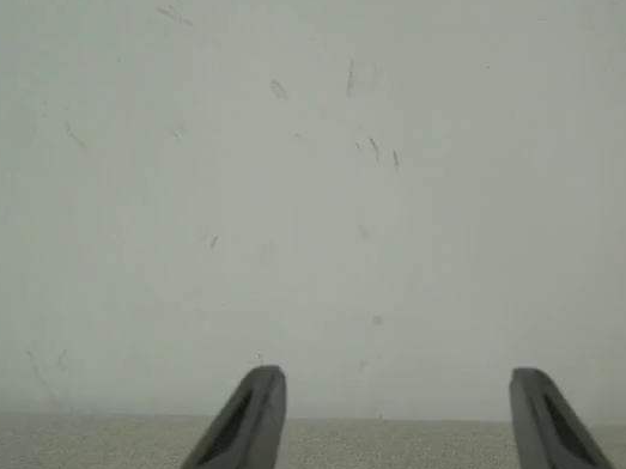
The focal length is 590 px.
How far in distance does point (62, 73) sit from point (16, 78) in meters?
0.048

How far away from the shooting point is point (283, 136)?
55.0 cm

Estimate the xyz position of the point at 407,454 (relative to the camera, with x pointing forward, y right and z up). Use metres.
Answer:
(0.407, 0.067, -0.158)

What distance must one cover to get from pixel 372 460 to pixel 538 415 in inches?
13.46

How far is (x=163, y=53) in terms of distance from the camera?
558 mm

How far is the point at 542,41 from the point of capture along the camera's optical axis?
0.474 m

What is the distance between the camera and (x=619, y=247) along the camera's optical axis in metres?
0.498

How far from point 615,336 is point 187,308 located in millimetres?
426

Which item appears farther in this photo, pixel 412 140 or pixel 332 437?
pixel 412 140

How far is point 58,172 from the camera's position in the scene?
61.7cm

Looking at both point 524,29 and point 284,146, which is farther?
point 284,146

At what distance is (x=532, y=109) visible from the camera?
489 millimetres

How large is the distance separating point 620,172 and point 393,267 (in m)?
0.217

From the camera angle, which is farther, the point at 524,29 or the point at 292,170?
the point at 292,170

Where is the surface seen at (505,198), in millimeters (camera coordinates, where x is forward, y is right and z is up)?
(513, 170, 33)

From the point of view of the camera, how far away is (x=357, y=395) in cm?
60.4

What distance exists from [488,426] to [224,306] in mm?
294

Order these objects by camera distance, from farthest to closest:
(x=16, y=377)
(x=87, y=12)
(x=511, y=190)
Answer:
(x=16, y=377) > (x=87, y=12) > (x=511, y=190)

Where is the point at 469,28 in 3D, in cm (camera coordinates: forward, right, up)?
(48.6, 12.7, 16.6)

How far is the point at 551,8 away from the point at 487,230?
0.609 ft

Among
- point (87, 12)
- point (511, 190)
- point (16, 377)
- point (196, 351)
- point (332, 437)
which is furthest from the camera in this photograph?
point (16, 377)

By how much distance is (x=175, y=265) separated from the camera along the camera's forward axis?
24.20 inches

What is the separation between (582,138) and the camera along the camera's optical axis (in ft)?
1.586
